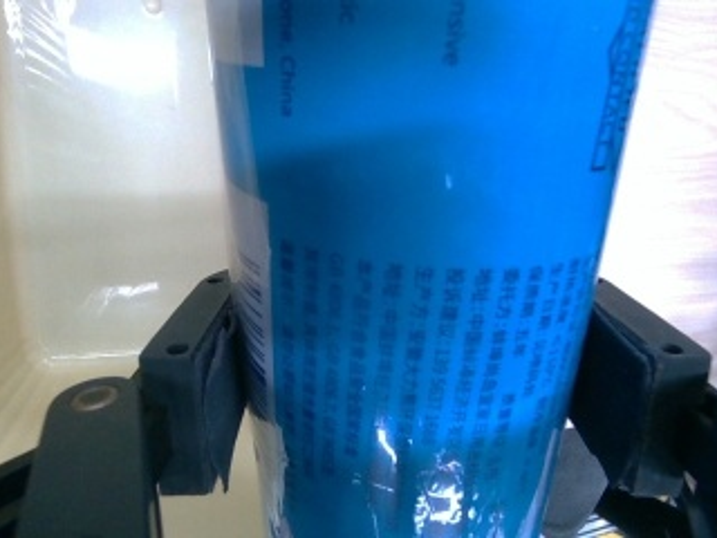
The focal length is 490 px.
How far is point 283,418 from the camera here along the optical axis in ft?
0.235

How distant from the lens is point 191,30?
24.7 cm

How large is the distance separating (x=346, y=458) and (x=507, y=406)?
0.076 ft

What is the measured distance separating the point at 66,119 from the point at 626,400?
26.7 cm

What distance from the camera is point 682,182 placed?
1.252 ft

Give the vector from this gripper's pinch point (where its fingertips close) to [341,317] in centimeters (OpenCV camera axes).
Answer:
(-1.0, -0.1, -5.2)

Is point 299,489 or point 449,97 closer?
point 449,97

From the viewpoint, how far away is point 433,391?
6.3 centimetres

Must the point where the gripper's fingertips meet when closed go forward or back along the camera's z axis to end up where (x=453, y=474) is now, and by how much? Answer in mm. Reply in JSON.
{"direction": "back", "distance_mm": 47}

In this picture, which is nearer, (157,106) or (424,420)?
(424,420)

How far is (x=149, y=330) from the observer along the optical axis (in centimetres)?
27.7

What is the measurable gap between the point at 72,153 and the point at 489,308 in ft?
0.831

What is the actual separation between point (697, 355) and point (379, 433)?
0.046 meters

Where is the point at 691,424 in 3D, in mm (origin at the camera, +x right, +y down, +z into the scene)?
(47, 22, 69)

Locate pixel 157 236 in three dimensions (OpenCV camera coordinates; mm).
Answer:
(-111, -18, 267)

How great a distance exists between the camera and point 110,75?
241 millimetres

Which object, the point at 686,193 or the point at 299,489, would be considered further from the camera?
the point at 686,193

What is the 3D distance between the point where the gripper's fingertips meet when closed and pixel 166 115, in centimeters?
19.8

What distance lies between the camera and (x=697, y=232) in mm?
400

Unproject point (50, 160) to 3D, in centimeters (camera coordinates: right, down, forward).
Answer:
(-15.6, -5.5, 24.2)

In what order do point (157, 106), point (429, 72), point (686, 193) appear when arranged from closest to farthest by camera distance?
1. point (429, 72)
2. point (157, 106)
3. point (686, 193)

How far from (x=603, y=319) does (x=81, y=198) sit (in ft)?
0.837

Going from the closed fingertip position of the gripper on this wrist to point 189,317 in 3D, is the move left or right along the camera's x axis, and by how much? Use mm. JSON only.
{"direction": "left", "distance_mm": 35}

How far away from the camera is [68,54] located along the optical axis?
0.233 m

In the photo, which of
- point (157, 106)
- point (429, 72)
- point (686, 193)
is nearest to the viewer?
point (429, 72)

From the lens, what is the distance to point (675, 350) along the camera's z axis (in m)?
0.071
